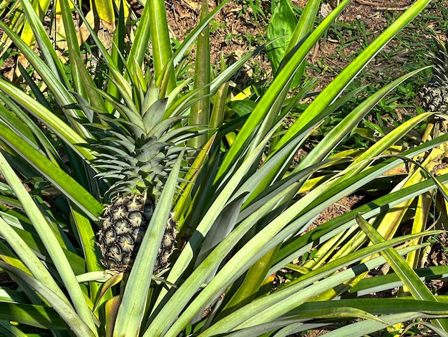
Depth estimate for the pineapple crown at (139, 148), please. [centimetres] approx. 116.9 cm
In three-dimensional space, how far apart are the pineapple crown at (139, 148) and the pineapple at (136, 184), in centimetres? approx. 7.1 cm
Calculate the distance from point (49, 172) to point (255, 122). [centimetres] approx. 37.0 cm
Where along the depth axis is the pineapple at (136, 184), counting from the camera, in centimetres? approx. 121.2 cm
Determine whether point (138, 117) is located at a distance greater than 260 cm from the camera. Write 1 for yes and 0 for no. 0
